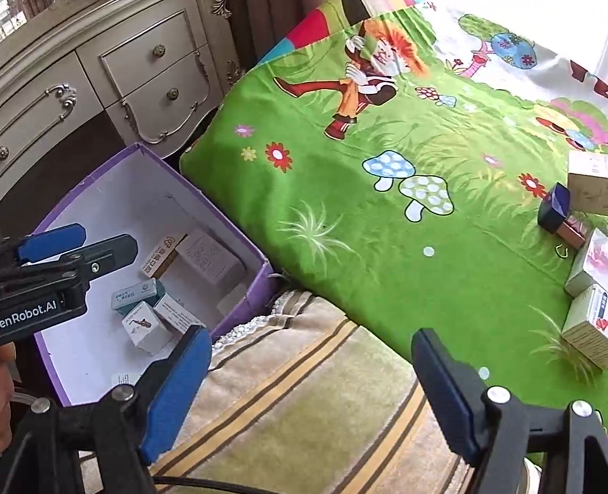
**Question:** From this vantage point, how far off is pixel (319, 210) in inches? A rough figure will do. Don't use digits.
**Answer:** Eleven inches.

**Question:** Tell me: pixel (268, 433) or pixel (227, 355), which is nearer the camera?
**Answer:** Pixel (268, 433).

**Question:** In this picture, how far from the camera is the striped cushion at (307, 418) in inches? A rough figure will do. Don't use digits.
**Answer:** Six inches.

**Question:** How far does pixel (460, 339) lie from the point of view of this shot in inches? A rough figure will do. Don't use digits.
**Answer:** Eight inches.

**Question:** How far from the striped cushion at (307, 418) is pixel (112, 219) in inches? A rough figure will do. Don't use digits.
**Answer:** Seventeen inches.

